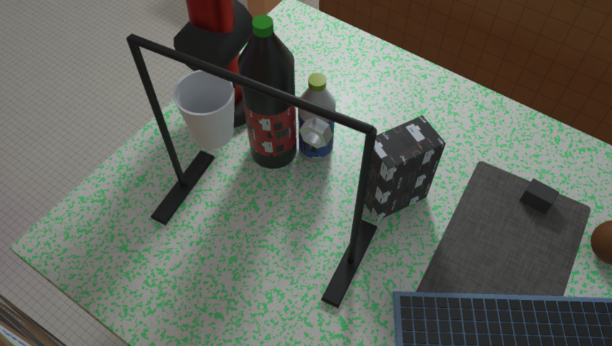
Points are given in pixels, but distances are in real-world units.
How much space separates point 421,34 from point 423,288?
2.296ft

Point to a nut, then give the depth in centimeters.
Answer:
[316,132], 62.4 centimeters

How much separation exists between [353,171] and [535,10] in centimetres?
51.4

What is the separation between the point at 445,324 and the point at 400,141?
289mm

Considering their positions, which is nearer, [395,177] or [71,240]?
[395,177]

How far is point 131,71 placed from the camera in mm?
2027

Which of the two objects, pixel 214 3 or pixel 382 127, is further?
pixel 382 127

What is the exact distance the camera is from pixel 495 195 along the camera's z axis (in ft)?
3.189

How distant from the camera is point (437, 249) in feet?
2.996

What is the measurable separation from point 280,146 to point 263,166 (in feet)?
0.229

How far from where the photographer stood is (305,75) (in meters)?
1.137

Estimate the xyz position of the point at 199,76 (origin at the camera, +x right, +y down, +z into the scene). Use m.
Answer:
(-0.134, -0.121, 0.680)

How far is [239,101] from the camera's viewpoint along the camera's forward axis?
1050 millimetres

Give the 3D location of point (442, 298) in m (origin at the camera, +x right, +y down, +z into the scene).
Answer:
(0.215, 0.197, 0.849)

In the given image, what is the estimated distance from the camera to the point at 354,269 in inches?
34.69

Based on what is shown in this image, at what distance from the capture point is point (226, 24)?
884mm

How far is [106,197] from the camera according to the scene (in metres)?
0.971

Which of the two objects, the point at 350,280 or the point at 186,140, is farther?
the point at 186,140

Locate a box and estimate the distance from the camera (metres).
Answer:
(403, 166), 0.825 metres
